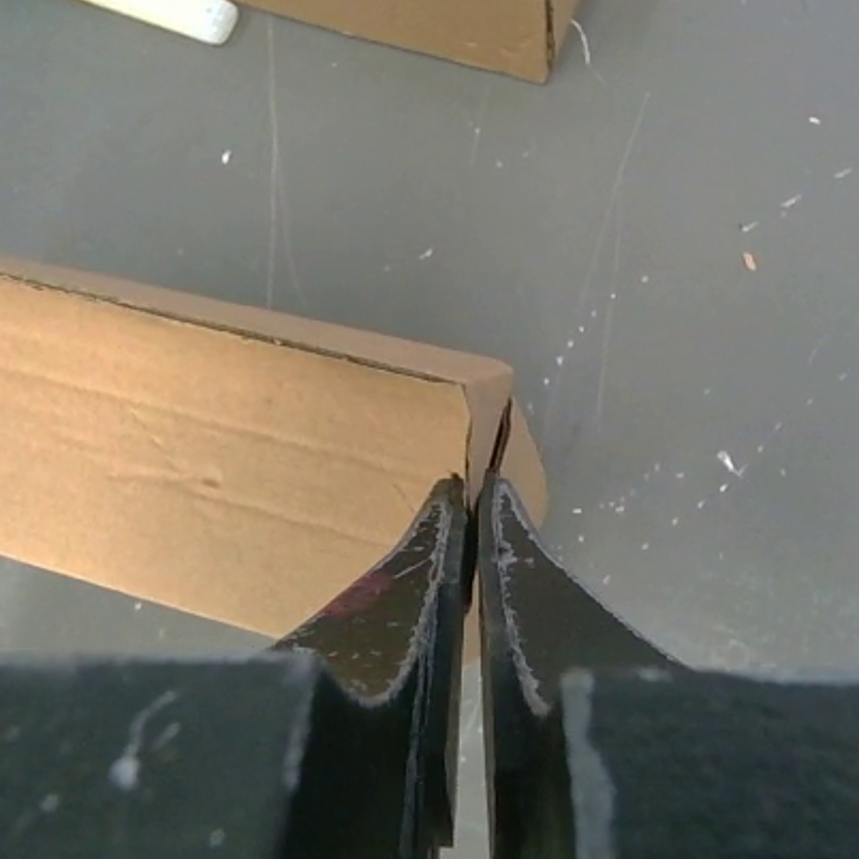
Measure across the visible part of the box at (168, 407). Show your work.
True size ≈ 6.4 cm
Edges: (129, 592), (193, 297)
Size in the image = √((193 − 129)² + (592 − 297)²) = 302 px
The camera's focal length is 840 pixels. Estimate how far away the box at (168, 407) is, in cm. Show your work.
Distance from the camera = focal length × true size ÷ size in the image = 840 × 6.4 ÷ 302 = 17.8 cm
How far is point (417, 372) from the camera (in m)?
0.17
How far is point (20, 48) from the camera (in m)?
0.43
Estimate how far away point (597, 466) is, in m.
0.35
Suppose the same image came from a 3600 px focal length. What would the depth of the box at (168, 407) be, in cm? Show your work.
Distance from the camera = focal length × true size ÷ size in the image = 3600 × 6.4 ÷ 302 = 76.3 cm
